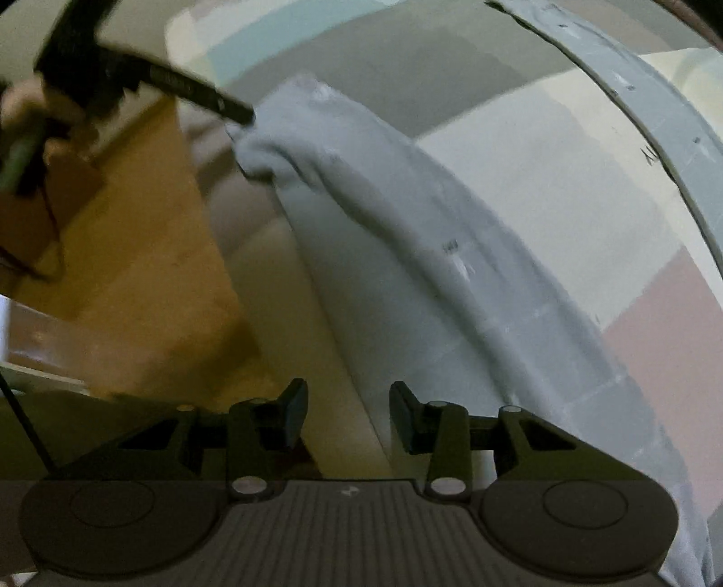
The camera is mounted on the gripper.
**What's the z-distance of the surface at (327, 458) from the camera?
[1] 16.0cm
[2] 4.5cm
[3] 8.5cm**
[1]

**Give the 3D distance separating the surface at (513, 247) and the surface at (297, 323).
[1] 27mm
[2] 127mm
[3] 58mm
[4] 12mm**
[2]

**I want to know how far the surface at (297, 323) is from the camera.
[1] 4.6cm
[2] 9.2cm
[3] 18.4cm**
[3]

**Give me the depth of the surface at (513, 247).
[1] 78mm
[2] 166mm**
[2]

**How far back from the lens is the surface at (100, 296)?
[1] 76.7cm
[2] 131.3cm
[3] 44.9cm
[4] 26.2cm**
[2]

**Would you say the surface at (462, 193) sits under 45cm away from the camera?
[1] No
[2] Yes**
[2]

